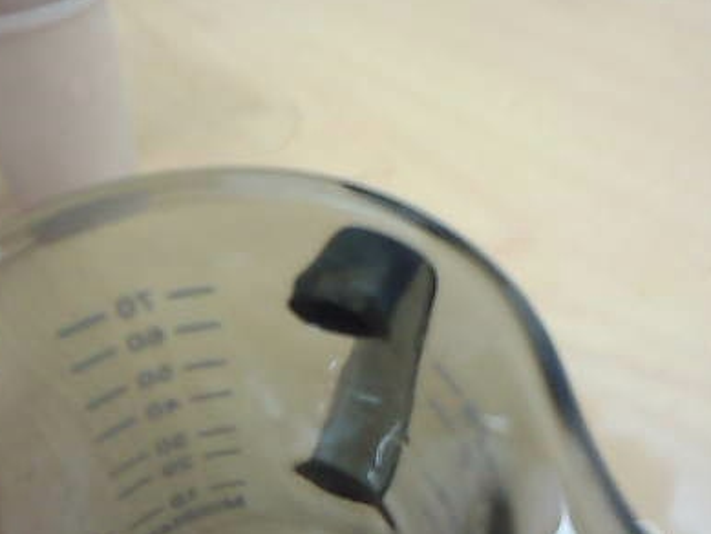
Q: What is the direct line distance between the paper cup at pixel 33,70 and the spot at pixel 507,224? No need to be exact. Tell me briefly.
A: Best guess: 7 inches.
Q: Along the viewing direction, how far away is the paper cup at pixel 33,70? No need to be exact. Tell me briefly.
A: 12 inches, roughly.
Q: What's the straight distance from the spot at pixel 591,15 over to the spot at pixel 95,143? No need to be exact. Tell me briefly.
A: 11 inches or so.
Q: Depth to the spot at pixel 483,35, please. No need to be exact. Tell me briefly.
A: Around 18 inches.
Q: does the camera sit more than 7 inches from the spot at pixel 95,143
A: yes
